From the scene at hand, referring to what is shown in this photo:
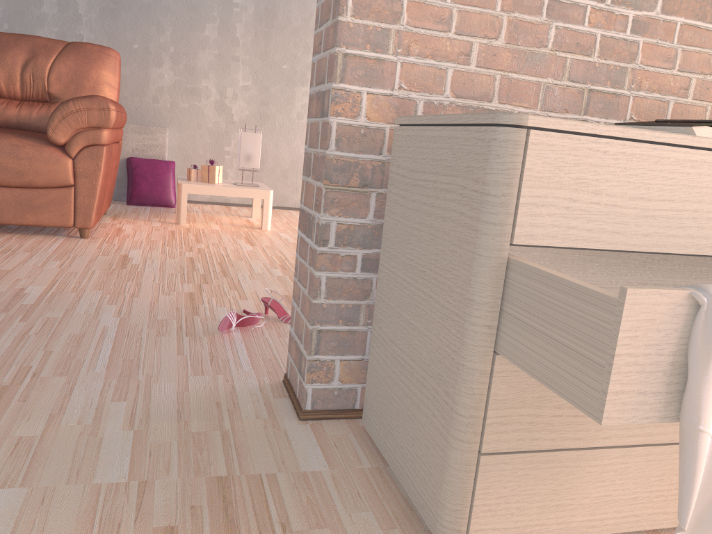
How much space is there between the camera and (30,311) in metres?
1.75

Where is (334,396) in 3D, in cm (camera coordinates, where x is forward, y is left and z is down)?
(126, 4, 27)

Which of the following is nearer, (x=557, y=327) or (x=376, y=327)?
(x=557, y=327)

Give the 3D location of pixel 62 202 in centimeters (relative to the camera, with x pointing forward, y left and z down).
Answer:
(279, 133, -29)

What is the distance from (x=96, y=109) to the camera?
2.74 m

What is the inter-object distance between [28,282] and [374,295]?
138 centimetres

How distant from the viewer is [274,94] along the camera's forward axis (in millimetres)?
4634

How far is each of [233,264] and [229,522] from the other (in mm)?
1819

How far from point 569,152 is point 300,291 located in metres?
0.70

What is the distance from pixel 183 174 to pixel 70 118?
1857 mm

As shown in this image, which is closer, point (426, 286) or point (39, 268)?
point (426, 286)

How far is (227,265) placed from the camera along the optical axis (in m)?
2.60

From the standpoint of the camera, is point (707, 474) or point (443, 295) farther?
point (443, 295)

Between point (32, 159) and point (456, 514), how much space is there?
255 centimetres

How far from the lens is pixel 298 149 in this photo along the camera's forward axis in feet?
15.7

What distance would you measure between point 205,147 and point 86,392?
3545 millimetres

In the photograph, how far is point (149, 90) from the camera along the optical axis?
4.39 m

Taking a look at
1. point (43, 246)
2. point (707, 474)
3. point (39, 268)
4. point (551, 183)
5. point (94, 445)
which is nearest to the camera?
point (707, 474)

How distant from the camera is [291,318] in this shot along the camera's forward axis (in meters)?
1.39

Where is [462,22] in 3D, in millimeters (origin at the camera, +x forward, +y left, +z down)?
(1167, -201, -462)

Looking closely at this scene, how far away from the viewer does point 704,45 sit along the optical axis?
133 centimetres

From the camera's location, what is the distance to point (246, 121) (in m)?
4.62

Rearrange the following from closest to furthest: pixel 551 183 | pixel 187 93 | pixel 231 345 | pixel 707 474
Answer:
pixel 707 474 < pixel 551 183 < pixel 231 345 < pixel 187 93
